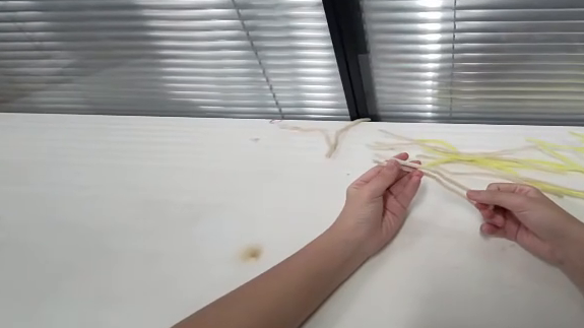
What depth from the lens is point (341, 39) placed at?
0.445 metres

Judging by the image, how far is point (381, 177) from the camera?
33.4cm

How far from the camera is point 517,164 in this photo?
1.247 feet

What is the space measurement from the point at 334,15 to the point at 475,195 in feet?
1.193

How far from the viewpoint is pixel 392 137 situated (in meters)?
0.489

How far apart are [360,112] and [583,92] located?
1.495 ft

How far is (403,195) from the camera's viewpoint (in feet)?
1.163

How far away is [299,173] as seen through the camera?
496 mm

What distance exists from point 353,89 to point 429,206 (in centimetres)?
27.9

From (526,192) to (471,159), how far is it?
12.4 centimetres

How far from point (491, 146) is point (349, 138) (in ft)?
0.733

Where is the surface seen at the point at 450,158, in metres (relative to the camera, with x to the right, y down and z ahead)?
(0.214, -0.001, 0.425)

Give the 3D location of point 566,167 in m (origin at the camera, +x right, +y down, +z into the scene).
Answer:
(0.354, 0.021, 0.351)

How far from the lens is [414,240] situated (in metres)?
0.359

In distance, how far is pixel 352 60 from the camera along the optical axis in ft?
1.552

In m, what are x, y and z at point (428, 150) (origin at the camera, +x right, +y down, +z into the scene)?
(0.191, -0.017, 0.450)

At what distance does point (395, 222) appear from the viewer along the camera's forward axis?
358 mm
